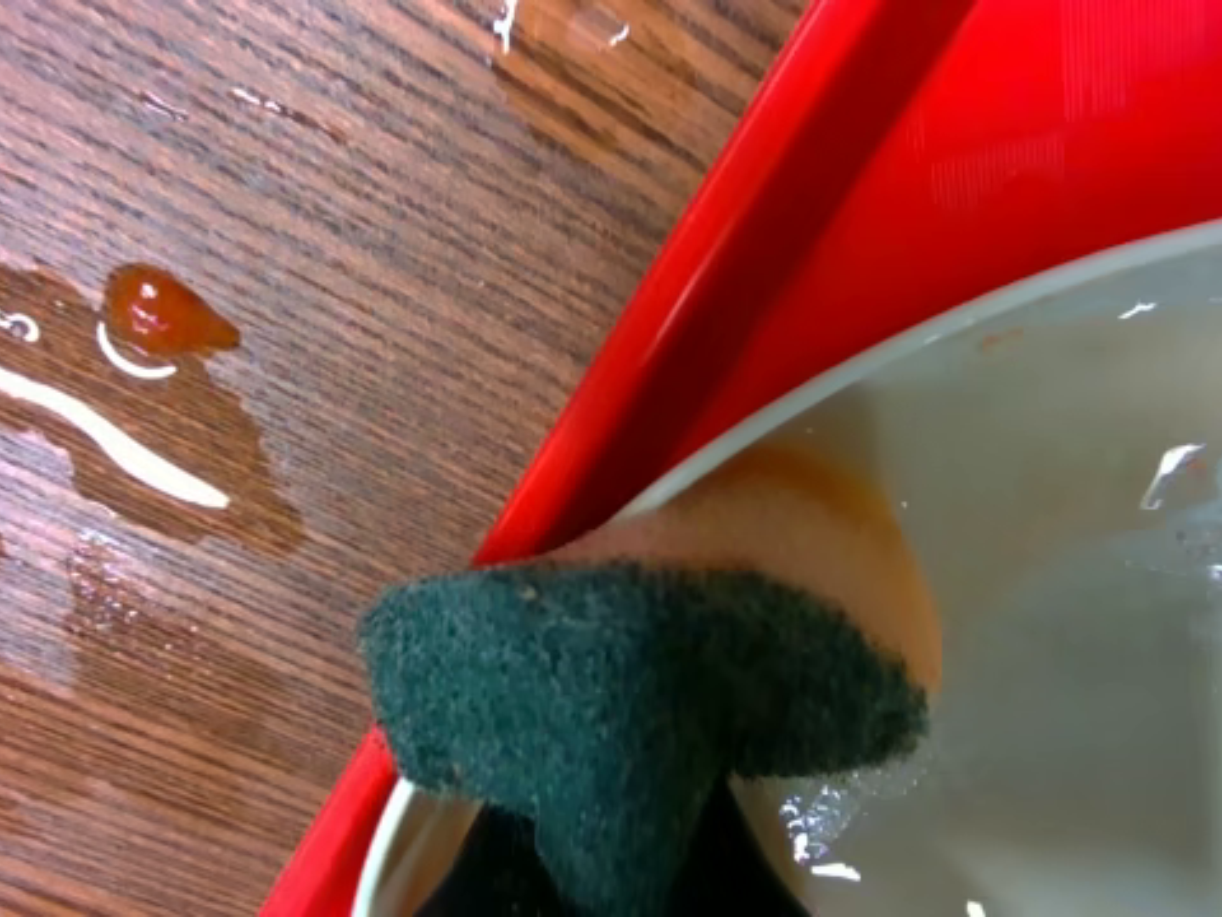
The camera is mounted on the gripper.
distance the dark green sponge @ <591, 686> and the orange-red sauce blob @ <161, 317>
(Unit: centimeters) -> 5.7 centimeters.
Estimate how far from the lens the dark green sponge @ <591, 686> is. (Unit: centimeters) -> 6.6 centimeters.
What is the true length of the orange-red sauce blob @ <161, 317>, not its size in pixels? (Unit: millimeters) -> 12 millimeters.
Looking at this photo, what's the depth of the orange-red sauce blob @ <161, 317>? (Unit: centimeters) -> 8.3 centimeters.
